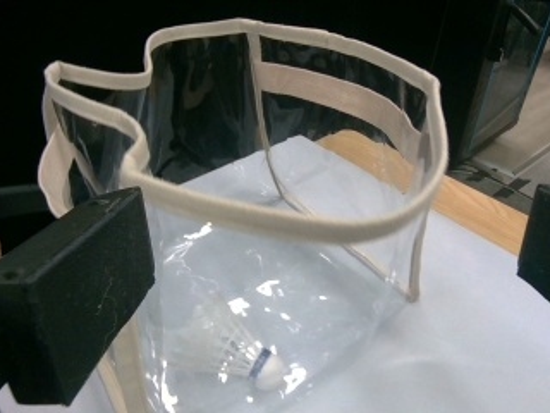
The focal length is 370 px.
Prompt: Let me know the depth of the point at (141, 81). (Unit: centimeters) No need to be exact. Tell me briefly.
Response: In this image, the depth of the point at (141, 81) is roughly 29 cm.

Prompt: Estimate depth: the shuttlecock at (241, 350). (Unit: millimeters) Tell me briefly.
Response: The distance from the camera to the shuttlecock at (241, 350) is 312 mm.

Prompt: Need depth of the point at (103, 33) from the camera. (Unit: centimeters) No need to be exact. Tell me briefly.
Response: The point at (103, 33) sits 59 cm from the camera.

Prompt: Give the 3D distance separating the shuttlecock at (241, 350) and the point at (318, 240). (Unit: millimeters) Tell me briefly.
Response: The straight-line distance between the shuttlecock at (241, 350) and the point at (318, 240) is 220 mm.

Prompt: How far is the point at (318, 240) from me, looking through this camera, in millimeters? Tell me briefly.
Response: The range from the camera to the point at (318, 240) is 124 mm.

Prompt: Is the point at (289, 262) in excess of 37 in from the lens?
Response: No

